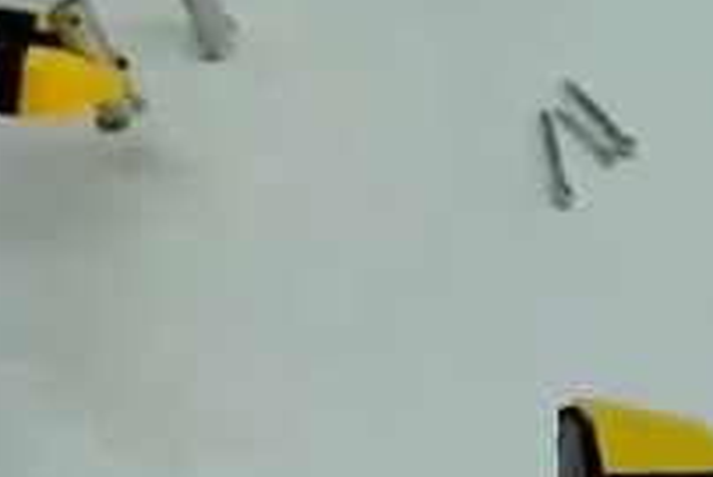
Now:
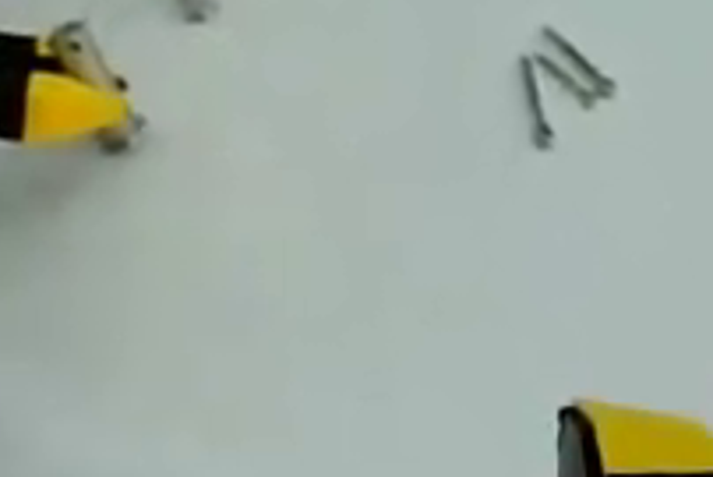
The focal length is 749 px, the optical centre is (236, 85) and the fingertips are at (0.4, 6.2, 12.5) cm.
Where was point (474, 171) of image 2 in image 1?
[490, 211]
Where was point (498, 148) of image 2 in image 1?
[516, 192]
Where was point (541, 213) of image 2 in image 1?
[557, 261]
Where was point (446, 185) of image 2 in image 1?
[463, 235]
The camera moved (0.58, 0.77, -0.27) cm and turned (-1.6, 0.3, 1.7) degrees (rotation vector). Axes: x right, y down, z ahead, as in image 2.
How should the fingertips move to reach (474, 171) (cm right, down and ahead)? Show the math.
Match in image 1: (490, 211)
Lens distortion: too large to triangulate
Depth: about 26.6 cm
Right of the camera: about 8.8 cm
Down from the camera: about 3.2 cm
Offset = (right, down, depth) - fingertips = (8.8, 3.2, 26.6) - (0.4, 6.2, 12.5) = (8.4, -3.0, 14.1) cm
Would closing now pinch that exact spot? no
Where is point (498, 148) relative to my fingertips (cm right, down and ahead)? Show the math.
Match in image 1: (516, 192)
Lens distortion: too large to triangulate
Depth: about 27.0 cm
Right of the camera: about 9.9 cm
Down from the camera: about 2.4 cm
Offset = (right, down, depth) - fingertips = (9.9, 2.4, 27.0) - (0.4, 6.2, 12.5) = (9.5, -3.8, 14.5) cm
Would closing now pinch that exact spot? no
